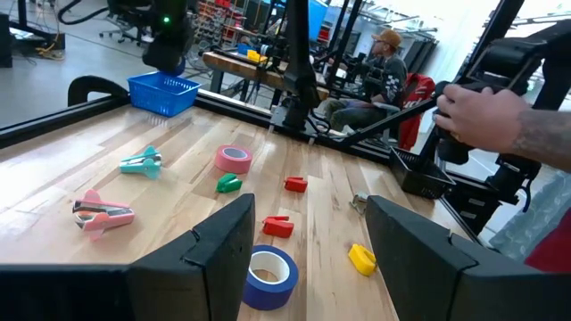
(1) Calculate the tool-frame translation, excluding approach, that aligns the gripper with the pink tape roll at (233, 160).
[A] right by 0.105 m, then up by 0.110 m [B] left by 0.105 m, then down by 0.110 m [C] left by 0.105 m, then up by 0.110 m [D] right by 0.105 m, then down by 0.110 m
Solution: B
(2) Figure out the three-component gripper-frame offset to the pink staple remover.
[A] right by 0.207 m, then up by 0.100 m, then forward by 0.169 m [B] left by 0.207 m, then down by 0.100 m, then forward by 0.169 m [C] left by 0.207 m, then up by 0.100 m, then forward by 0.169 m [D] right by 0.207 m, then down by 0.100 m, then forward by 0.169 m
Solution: B
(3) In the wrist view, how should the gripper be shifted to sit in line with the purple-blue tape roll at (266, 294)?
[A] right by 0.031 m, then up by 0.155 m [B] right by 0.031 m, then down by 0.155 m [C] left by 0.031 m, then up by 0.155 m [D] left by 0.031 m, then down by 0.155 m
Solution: D
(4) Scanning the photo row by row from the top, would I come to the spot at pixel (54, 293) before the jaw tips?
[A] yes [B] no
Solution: B
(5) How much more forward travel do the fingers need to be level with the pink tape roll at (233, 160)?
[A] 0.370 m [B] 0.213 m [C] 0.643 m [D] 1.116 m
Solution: A
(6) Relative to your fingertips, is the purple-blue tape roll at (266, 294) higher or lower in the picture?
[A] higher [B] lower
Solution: B
